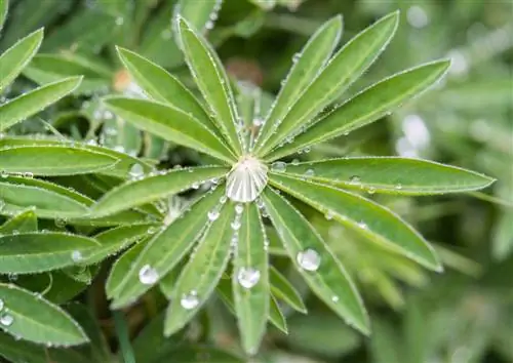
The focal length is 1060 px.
1. Has the green leaf at (391, 175) got more than 9.5 centimeters of space between it and the camera?
Yes
2. what is distance of the point at (231, 18) to the camera
It's about 30.6 centimeters away.
3. Quick check: how far is the green leaf at (391, 175) from the point at (267, 176)?
Just about 2.8 centimeters.
4. How far into the scene is the point at (109, 87), counting from the camera?
30.0 centimeters, roughly.
5. From where this photo was taken, how far away is the point at (267, 176)?
About 23.5 centimeters.
6. So how far away from us is the point at (232, 192) in this picture?
Its depth is about 23.4 centimeters.
7. Next, the distance between the point at (109, 87) and the point at (232, 192).
That's roughly 8.1 centimeters.
